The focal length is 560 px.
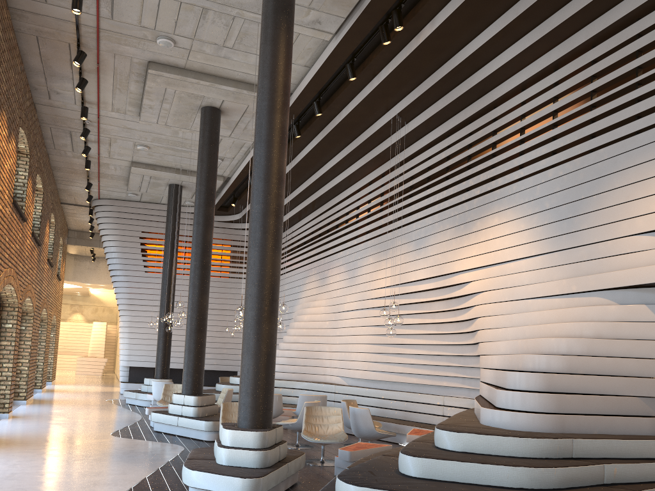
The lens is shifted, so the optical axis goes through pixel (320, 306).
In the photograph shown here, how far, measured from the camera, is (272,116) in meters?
6.15

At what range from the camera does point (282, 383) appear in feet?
43.1

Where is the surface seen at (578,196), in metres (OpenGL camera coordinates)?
(2.96, 1.26, -6.47)

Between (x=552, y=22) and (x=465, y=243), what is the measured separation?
3.07 m

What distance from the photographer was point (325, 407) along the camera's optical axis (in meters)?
8.37

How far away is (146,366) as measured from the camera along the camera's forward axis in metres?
18.1

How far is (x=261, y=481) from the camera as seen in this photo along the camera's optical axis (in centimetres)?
526

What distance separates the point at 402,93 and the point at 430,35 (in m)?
1.67

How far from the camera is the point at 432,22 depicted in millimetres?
7332

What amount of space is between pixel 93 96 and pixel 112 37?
91.2 inches

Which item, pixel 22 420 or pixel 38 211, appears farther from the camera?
pixel 38 211

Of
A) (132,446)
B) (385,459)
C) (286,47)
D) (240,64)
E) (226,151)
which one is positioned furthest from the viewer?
(226,151)

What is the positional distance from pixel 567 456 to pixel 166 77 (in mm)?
8328

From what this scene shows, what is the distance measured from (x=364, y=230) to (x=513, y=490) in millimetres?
8181

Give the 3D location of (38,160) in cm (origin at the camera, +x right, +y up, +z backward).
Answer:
(-620, 321, -1238)

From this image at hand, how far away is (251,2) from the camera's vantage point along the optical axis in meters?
7.29

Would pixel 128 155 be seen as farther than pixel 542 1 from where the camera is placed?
Yes

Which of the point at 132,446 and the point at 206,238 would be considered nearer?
the point at 132,446

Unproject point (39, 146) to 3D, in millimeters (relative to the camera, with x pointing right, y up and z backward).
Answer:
(-6117, 3472, -12249)

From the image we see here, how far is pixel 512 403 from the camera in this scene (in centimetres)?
525

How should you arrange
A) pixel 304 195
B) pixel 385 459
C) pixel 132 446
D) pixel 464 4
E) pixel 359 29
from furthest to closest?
pixel 304 195, pixel 132 446, pixel 359 29, pixel 464 4, pixel 385 459

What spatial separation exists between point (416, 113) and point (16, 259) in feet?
25.1

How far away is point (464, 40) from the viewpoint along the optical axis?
295 inches
